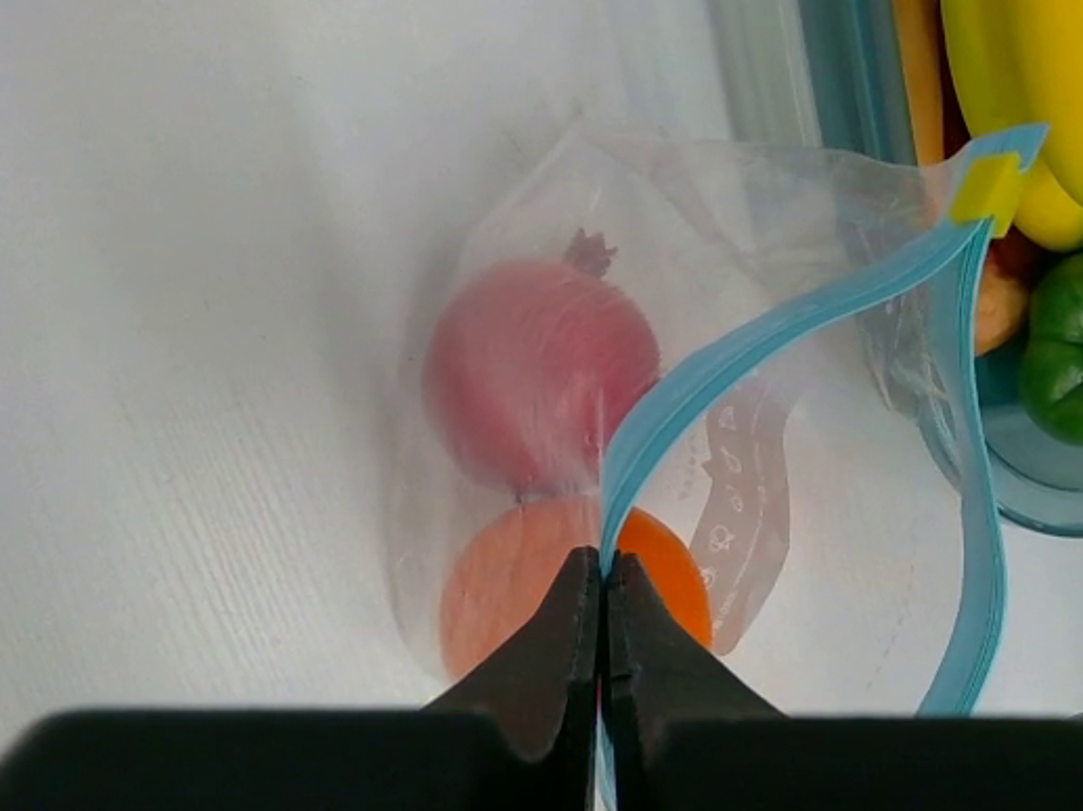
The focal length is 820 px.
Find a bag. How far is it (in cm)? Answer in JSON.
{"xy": [759, 455], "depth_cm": 33.4}
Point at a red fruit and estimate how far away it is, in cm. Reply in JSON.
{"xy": [541, 357], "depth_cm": 26.8}
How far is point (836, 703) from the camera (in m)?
0.363
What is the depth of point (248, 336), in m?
0.284
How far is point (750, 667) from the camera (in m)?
0.349
